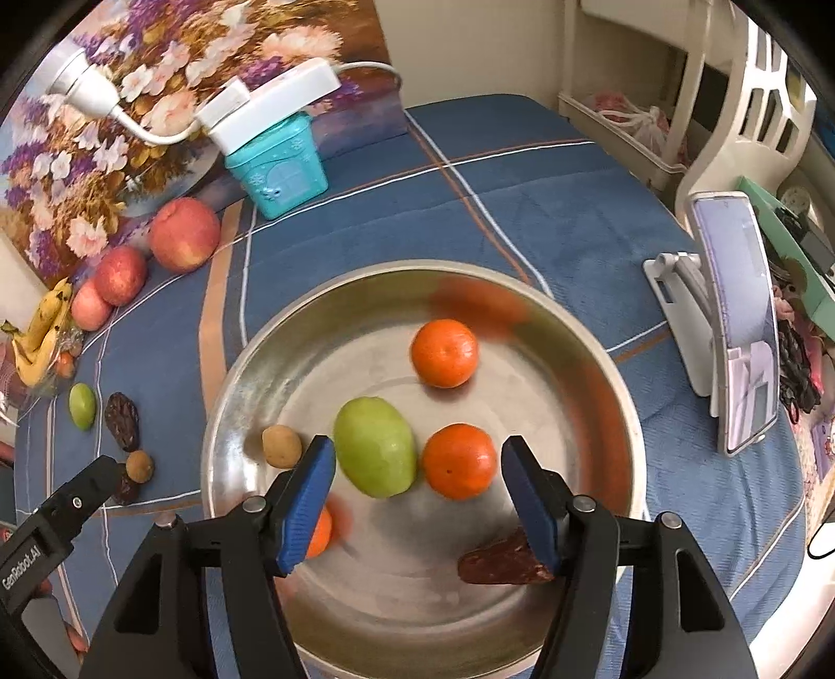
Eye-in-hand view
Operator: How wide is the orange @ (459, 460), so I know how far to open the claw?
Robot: Around 3.4 centimeters, I'd say.
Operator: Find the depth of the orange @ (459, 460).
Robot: Looks like 13.4 centimeters.
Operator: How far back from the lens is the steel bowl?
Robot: Close to 13.5 centimeters.
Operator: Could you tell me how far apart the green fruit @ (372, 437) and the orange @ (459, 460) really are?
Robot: I'd say 4.0 centimeters.
